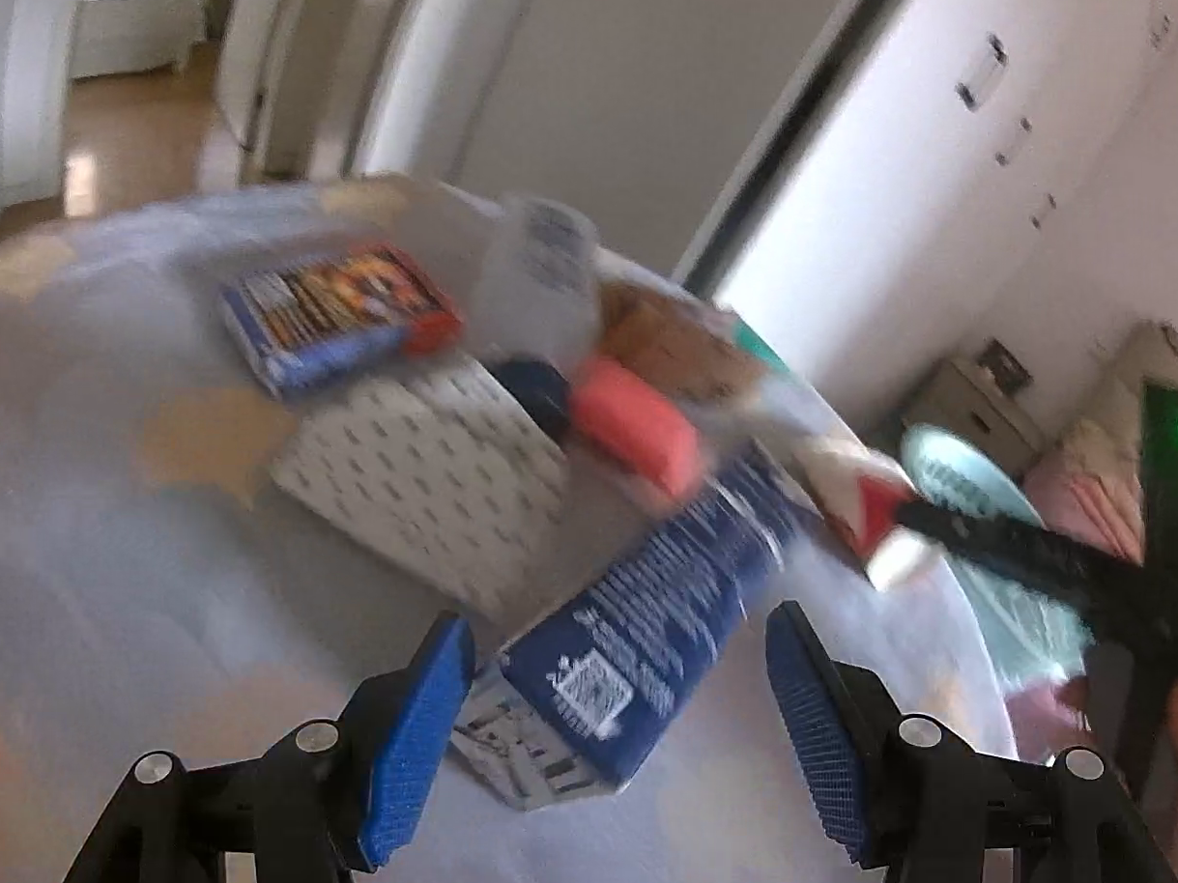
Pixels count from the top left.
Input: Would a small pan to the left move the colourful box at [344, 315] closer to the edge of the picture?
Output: No
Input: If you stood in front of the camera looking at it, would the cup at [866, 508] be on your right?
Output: No
